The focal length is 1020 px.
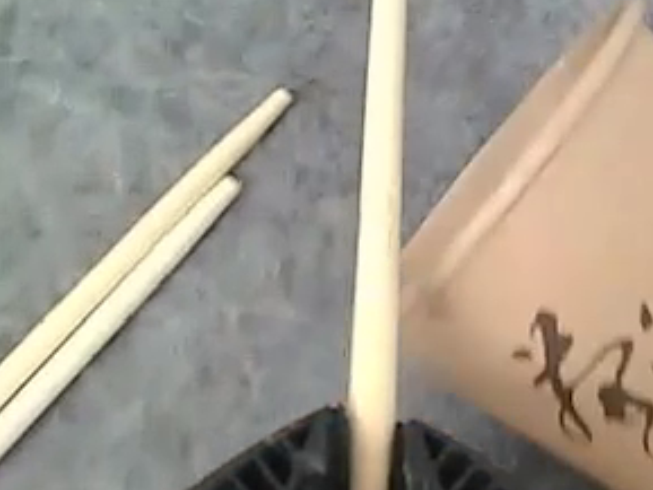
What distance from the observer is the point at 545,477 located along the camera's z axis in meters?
0.197

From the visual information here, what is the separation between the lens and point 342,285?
0.205m

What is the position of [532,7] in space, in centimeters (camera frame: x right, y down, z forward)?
(4.5, -5.2, 22.4)

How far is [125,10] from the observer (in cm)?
21.8

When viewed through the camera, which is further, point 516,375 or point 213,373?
point 213,373

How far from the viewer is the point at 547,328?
0.472ft

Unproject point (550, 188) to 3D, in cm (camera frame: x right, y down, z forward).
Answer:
(3.1, -0.8, 14.0)

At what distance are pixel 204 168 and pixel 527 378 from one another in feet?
0.286

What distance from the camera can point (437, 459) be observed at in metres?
0.122

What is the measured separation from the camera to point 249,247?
20.6 centimetres

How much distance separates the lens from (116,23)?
0.217 meters

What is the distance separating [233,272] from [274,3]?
0.194 feet

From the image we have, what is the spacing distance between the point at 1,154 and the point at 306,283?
0.064 metres

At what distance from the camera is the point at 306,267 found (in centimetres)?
20.5

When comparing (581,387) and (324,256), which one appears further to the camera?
(324,256)

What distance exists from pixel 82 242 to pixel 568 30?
112mm

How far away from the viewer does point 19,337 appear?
0.652 feet

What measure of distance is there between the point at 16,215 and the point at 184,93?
40mm

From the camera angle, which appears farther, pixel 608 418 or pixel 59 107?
pixel 59 107

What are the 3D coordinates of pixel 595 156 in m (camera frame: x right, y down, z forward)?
(0.038, -0.013, 0.141)

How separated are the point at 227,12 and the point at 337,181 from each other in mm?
43
